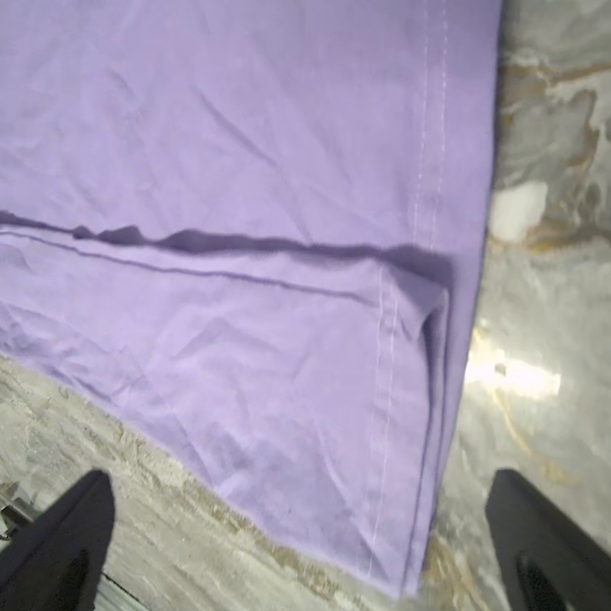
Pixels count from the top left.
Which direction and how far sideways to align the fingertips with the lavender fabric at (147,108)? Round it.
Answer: 7 centimeters left
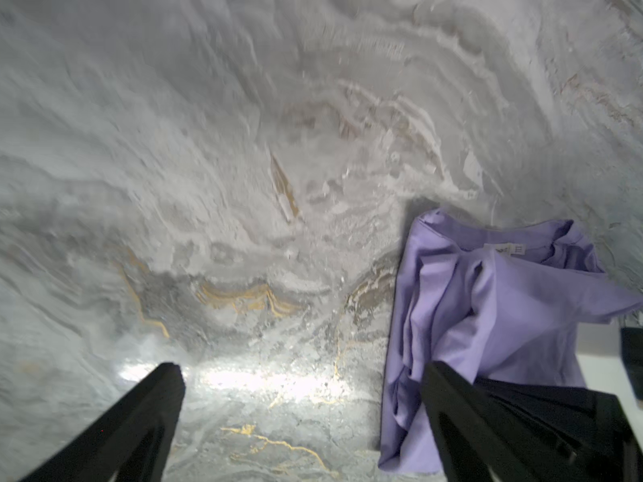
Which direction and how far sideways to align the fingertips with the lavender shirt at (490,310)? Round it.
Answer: 15 centimeters right
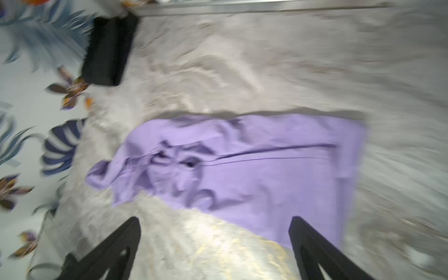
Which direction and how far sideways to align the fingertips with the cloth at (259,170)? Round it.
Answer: 7 centimeters right
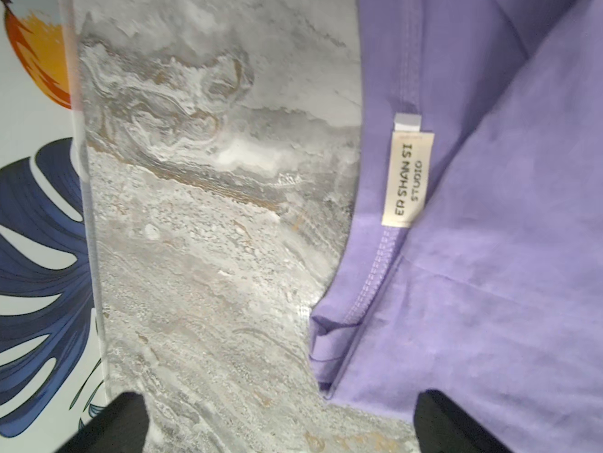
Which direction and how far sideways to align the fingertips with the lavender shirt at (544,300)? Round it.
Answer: 12 centimeters right
